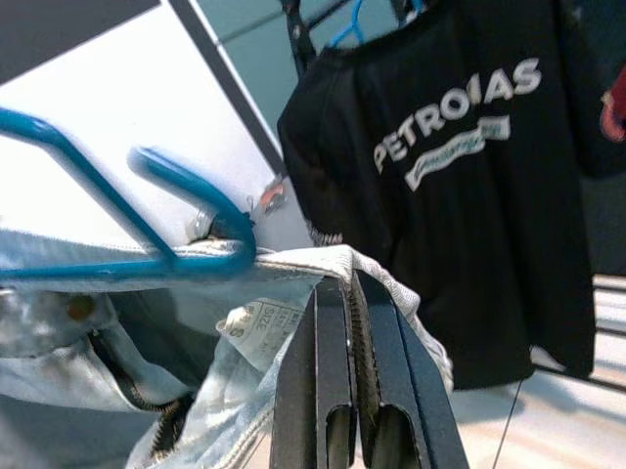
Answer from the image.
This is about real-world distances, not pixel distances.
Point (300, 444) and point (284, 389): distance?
1.1 cm
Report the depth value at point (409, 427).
6.6 cm
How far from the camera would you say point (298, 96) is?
47.2 cm
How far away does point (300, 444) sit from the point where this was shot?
6.4 cm
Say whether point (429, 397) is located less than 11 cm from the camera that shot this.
yes
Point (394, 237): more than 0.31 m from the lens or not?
yes
